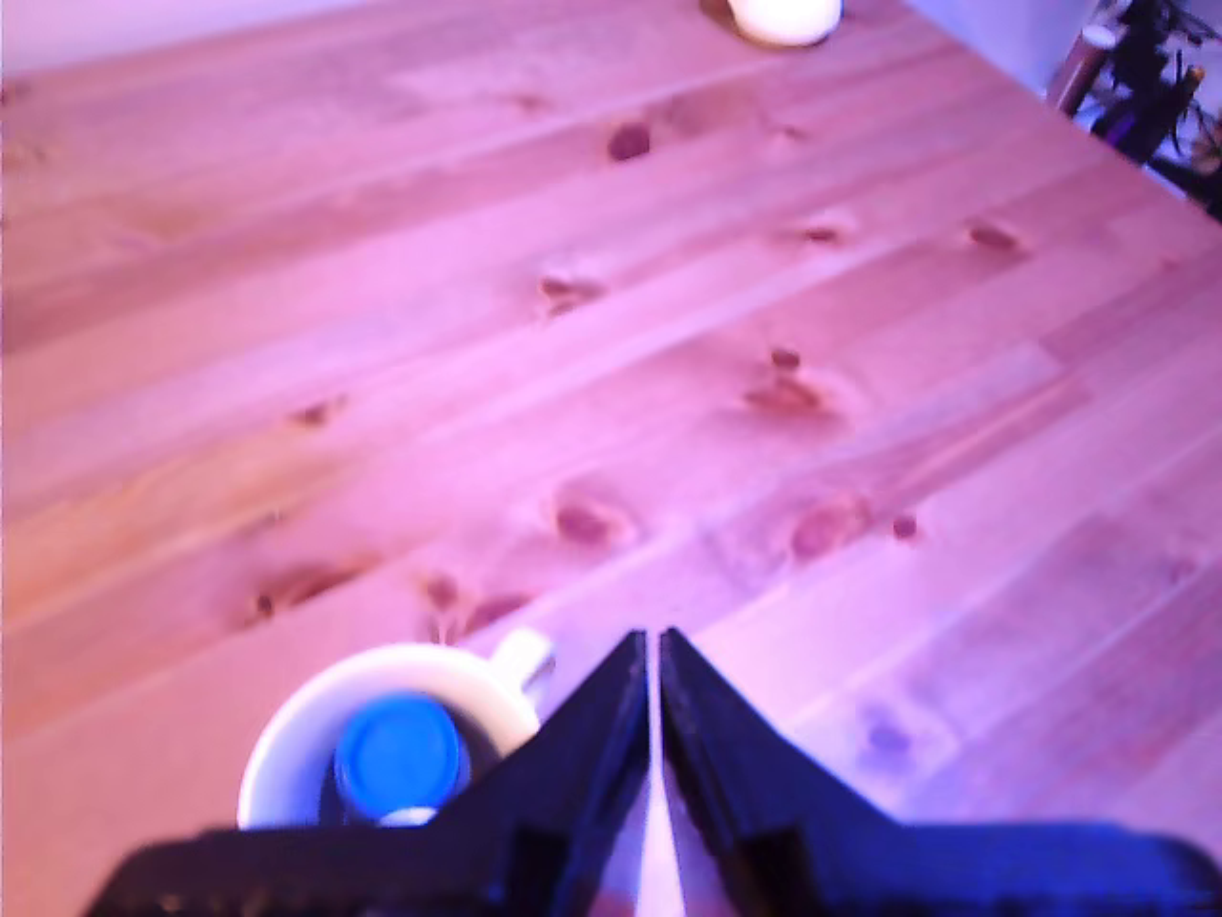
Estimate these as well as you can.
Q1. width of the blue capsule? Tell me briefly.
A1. The width of the blue capsule is 1.5 inches.

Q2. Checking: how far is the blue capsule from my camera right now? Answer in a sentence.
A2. Judging by eye, the blue capsule is 10.1 inches from the camera.

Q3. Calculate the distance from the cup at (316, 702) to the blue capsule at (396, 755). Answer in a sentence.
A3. distance from the cup to the blue capsule is roughly 1.1 inches

